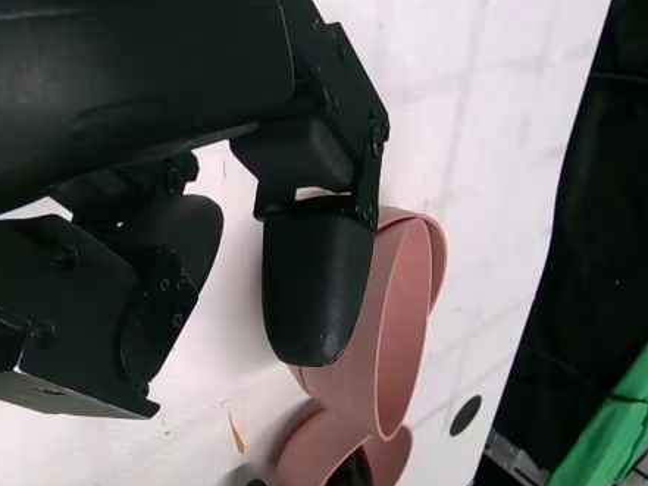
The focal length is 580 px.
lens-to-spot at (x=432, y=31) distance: 343 mm
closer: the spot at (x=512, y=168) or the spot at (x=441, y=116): The spot at (x=441, y=116)
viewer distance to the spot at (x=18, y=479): 278 mm
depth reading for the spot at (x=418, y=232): 328 mm
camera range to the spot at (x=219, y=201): 289 mm
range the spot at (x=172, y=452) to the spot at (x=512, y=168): 341 mm
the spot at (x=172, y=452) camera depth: 353 mm
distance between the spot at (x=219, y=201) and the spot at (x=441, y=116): 174 mm
